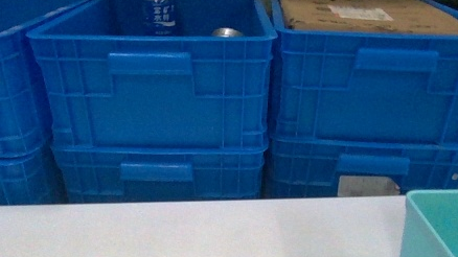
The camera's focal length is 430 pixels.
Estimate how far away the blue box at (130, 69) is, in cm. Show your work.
Physical span ≈ 28.9 cm
Edges: (43, 69), (269, 69)
Span in the image = 269 − 43 = 226 px
Depth = focal length × physical span / span in the image = 430 × 28.9 / 226 = 55.0 cm
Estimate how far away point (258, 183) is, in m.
0.648
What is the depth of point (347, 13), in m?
0.725
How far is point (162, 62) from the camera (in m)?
0.519
